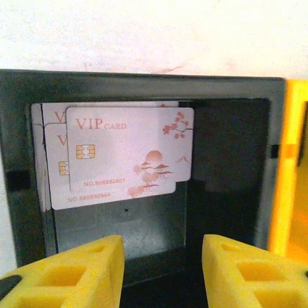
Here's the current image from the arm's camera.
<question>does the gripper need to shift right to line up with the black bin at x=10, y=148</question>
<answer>no</answer>
